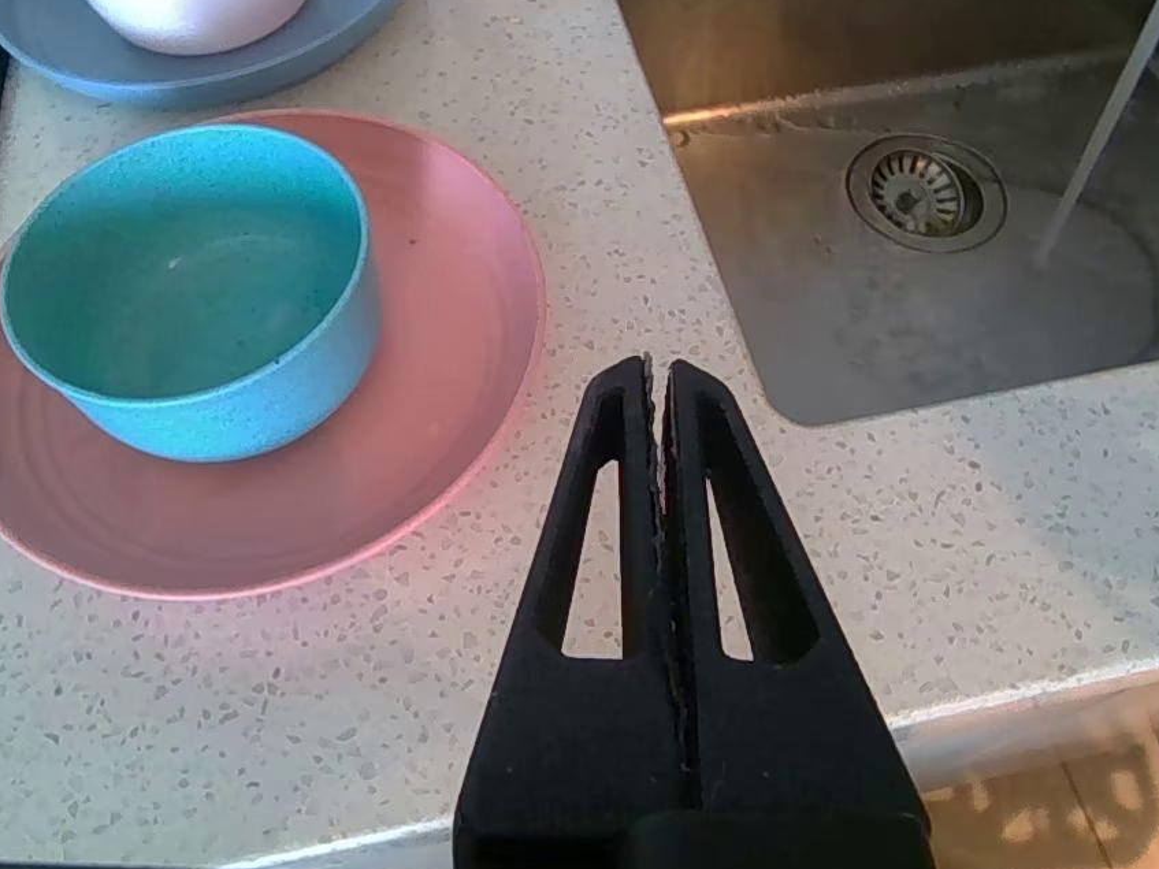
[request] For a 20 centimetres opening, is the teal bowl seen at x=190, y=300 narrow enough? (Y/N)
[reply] Y
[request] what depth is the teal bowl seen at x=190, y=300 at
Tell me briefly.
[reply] The teal bowl seen at x=190, y=300 sits about 32.7 centimetres away.
